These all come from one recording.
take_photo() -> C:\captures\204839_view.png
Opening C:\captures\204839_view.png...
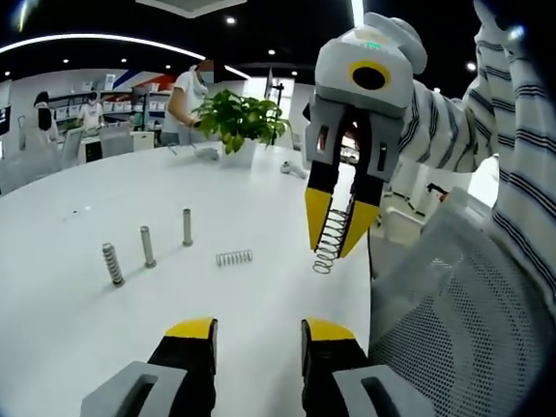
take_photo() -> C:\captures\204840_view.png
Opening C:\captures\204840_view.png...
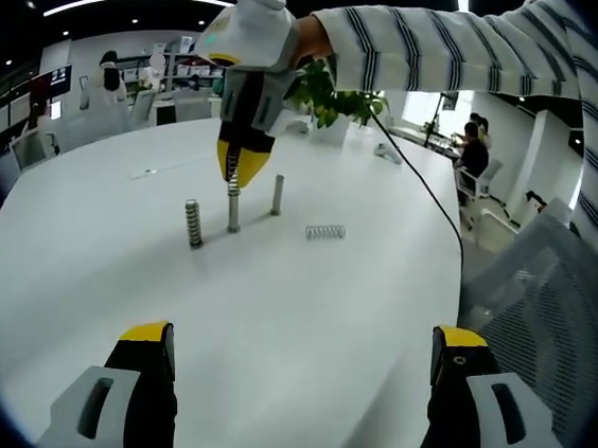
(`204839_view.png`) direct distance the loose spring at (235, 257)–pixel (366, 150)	219mm
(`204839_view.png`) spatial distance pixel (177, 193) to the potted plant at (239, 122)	412mm
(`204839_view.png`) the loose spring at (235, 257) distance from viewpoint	280mm
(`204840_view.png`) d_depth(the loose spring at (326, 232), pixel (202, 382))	177mm
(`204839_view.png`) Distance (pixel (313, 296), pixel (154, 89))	6718mm
